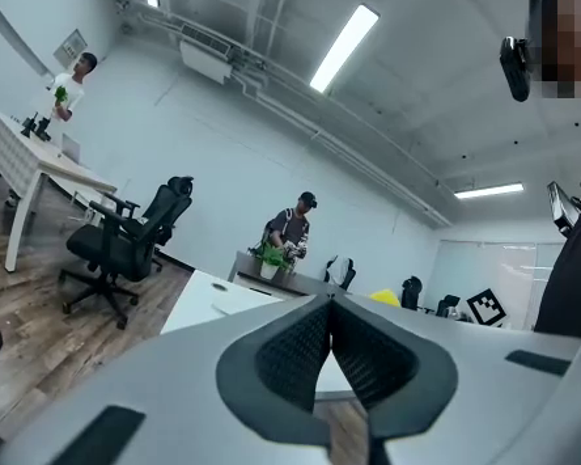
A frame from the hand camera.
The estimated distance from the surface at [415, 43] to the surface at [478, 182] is 11 feet.
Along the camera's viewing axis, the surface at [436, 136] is 9 feet out.
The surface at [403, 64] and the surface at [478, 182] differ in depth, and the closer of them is the surface at [403, 64].
